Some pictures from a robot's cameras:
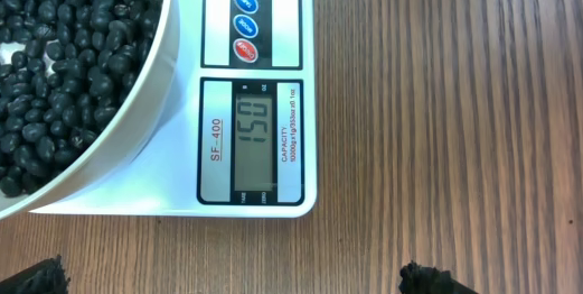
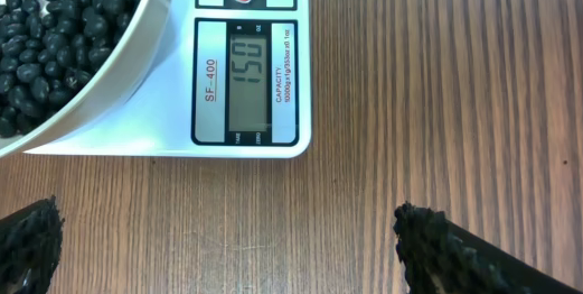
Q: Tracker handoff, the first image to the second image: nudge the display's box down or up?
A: Up
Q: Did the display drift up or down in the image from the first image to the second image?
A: Up
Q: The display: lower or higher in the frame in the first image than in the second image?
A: Lower
